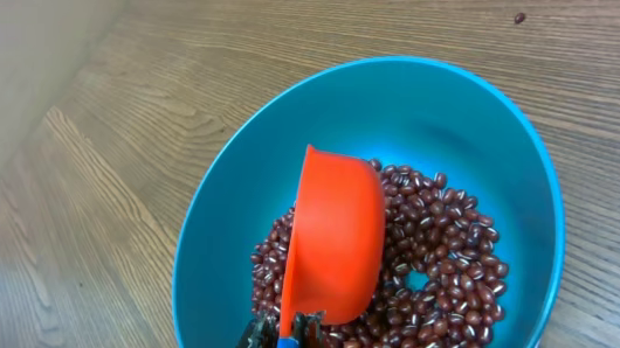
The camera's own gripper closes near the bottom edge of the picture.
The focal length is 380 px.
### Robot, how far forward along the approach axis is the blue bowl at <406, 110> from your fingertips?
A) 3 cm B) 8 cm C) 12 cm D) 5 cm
C)

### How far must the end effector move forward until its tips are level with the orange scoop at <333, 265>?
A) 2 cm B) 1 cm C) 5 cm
A)

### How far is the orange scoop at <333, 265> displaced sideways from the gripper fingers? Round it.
right 1 cm

